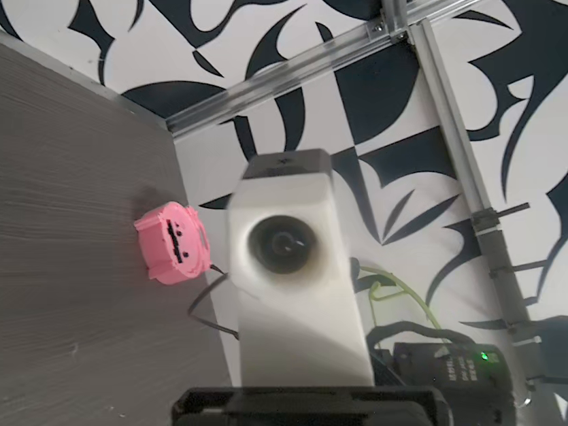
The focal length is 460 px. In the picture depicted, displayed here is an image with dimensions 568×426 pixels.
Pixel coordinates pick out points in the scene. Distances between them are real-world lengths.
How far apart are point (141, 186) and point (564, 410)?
0.67 metres

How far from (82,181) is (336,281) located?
48.0 cm

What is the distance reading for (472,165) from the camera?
2.297 ft

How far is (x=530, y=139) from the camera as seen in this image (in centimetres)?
70.0

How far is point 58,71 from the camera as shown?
1.932 ft

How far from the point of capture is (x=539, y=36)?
711mm

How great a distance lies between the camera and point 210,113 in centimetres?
81.9

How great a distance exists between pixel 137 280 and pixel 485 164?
0.53 m

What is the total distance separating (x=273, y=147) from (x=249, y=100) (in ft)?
0.29

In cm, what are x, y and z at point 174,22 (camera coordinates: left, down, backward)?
(15.0, -23.8, -62.5)

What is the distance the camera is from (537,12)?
28.13 inches

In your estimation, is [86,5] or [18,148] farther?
[86,5]

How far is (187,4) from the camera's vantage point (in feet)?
1.98

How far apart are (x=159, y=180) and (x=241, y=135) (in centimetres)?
17.3

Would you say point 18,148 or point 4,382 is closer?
point 4,382

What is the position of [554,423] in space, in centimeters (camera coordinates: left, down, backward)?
(-37.6, 27.9, -65.0)

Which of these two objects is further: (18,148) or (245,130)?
(245,130)

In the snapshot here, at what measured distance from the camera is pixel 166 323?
614 millimetres

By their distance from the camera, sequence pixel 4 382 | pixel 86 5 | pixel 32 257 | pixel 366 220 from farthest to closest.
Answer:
pixel 366 220 > pixel 86 5 > pixel 32 257 > pixel 4 382

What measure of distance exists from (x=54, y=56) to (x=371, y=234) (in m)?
0.52

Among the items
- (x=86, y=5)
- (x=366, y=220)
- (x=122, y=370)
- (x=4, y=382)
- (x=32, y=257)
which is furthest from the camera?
(x=366, y=220)

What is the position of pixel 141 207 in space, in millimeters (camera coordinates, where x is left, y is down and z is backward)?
(207, -7, -648)

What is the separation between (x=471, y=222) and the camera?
71.1 cm
